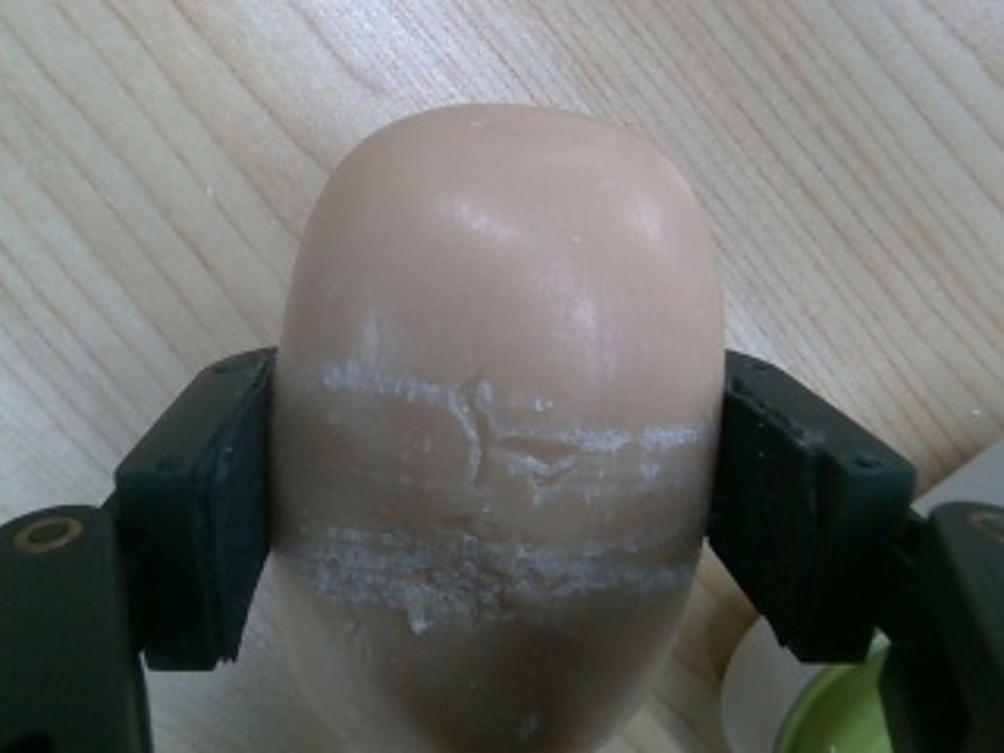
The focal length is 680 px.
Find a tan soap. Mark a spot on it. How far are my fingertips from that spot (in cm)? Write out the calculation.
Where the fingertips would meet: at (498, 415), depth ≈ 11.2 cm
Tan soap: at (497, 378), depth ≈ 7.5 cm
Forward = object depth − fingertip depth = 7.5 − 11.2 = -3.7 cm
Right of the fingertips ≈ -0.3 cm
Down from the fingertips ≈ -0.6 cm
Total distance = √(forward² + right² + down²) = √((-3.7)² + (-0.3)² + (-0.6)²) = 3.8 cm
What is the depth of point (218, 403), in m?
0.080
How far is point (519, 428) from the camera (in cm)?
7.5
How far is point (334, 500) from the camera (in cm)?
8.1
